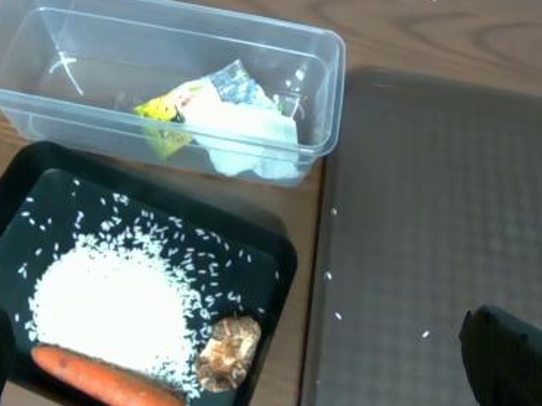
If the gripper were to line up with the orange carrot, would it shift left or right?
left
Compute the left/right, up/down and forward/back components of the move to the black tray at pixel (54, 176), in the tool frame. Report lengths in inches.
left: 7.2; down: 5.6; forward: 13.3
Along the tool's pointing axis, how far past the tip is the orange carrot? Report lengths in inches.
6.8
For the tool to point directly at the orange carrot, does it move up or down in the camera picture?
down
